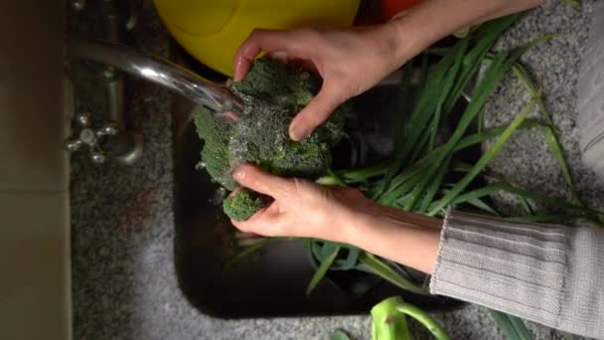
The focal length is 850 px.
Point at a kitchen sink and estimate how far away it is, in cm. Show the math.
Pixel: (277, 258)
Opposite edges: (176, 244), (477, 154)
Size in the image = √((477 − 176)² + (244 − 154)²) = 314 px
Physical size ≈ 40.1 cm
Distance = focal length × physical size / size in the image = 850 × 40.1 / 314 = 108.6 cm
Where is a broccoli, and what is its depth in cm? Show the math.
Pixel: (268, 127)
Opposite edges: (203, 151), (346, 105)
Size in the image = √((346 − 203)² + (151 − 105)²) = 150 px
Physical size ≈ 14.5 cm
Distance = focal length × physical size / size in the image = 850 × 14.5 / 150 = 82.2 cm
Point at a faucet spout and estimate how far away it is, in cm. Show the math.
Pixel: (158, 73)
Opposite edges: (69, 41), (243, 106)
Size in the image = √((243 − 69)² + (106 − 41)²) = 186 px
Physical size ≈ 17.1 cm
Distance = focal length × physical size / size in the image = 850 × 17.1 / 186 = 78.1 cm
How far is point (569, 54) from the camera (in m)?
0.962
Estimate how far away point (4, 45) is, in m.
0.836
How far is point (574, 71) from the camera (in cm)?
95.5
